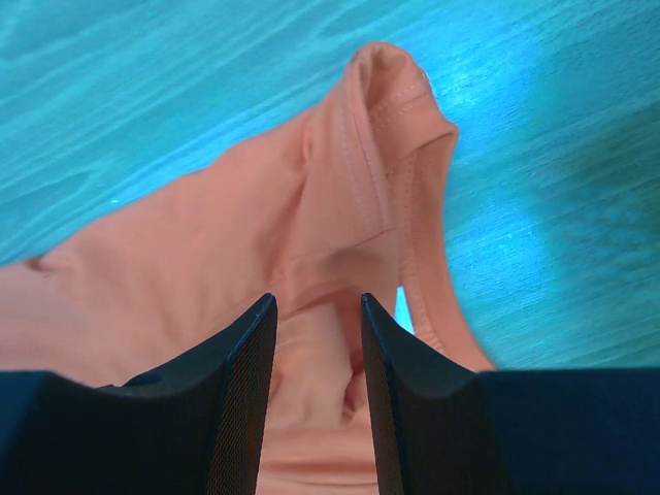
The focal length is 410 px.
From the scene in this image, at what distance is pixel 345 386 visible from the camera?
0.622 ft

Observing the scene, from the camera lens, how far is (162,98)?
204 millimetres

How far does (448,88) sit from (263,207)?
0.334 ft

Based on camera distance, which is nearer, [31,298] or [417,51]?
[417,51]

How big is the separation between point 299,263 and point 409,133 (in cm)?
7.4

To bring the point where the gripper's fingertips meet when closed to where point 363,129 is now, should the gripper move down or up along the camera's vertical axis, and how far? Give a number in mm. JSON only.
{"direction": "up", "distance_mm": 67}

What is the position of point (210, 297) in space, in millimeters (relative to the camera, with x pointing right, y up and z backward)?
(-67, -26, -221)

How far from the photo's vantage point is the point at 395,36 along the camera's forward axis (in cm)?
18.2

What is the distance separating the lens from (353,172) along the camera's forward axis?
162 millimetres

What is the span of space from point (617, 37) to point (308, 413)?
219mm

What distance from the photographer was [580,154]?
0.598 feet

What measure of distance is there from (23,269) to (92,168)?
6.9 centimetres

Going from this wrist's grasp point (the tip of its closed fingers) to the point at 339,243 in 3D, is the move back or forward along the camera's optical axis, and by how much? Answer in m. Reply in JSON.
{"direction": "forward", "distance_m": 0.023}

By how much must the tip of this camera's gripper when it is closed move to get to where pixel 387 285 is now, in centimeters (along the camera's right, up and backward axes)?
(3.1, 0.3, -3.6)

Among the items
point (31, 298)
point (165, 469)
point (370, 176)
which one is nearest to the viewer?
point (165, 469)

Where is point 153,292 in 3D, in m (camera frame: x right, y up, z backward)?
(-0.101, -0.024, -0.226)

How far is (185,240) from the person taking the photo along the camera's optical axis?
214mm

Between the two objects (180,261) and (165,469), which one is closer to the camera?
(165,469)

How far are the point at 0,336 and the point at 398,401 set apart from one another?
0.910ft

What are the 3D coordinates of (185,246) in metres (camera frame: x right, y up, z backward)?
(-0.078, 0.001, -0.215)

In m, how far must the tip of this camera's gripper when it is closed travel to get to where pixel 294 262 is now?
0.04

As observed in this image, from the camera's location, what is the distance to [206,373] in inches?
3.09

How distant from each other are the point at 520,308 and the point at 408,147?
0.10 metres

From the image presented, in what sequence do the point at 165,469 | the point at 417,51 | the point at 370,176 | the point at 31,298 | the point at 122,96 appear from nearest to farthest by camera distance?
the point at 165,469
the point at 370,176
the point at 417,51
the point at 122,96
the point at 31,298

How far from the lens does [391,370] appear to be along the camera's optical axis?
0.08 m

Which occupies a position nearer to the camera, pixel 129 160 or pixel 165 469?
pixel 165 469

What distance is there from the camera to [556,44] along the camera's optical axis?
6.81 inches
